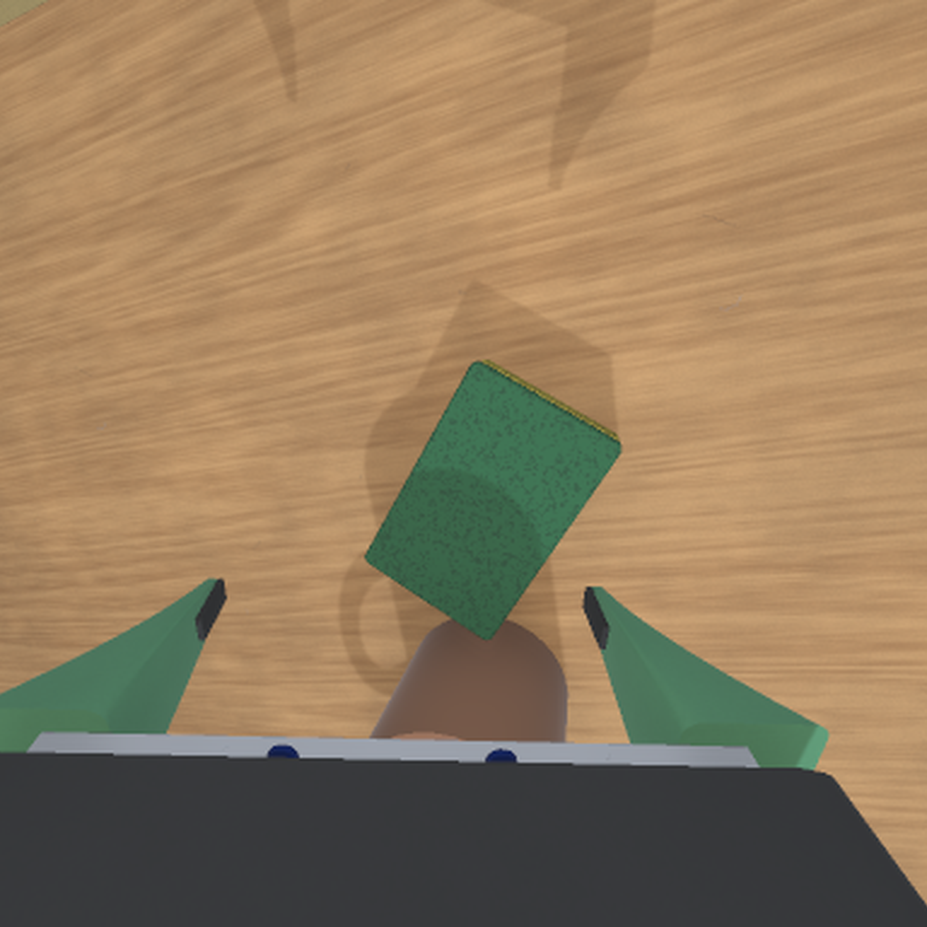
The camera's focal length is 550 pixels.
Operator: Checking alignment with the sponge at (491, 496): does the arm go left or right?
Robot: Right
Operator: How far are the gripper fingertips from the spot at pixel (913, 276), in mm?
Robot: 194 mm
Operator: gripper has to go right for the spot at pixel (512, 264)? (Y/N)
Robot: Y
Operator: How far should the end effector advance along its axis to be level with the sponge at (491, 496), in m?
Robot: 0.07 m
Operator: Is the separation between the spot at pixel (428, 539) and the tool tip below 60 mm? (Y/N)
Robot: N
